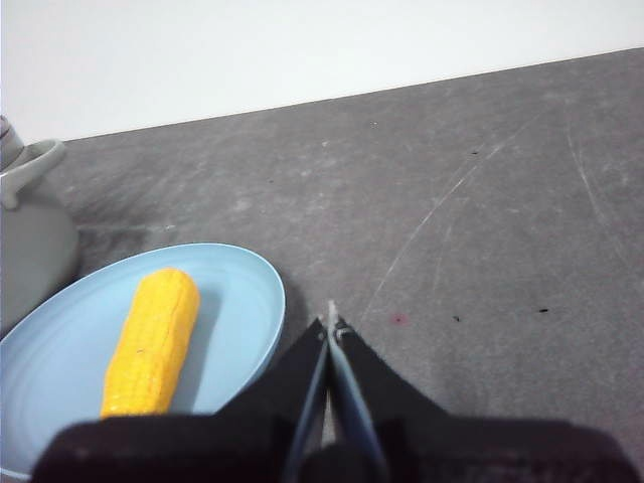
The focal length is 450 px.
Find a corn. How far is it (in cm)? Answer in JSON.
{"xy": [142, 376], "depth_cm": 24.7}
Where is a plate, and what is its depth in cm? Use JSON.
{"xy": [56, 352], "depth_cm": 32.2}
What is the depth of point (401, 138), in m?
0.548
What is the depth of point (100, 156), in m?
0.694
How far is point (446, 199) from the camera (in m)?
0.412
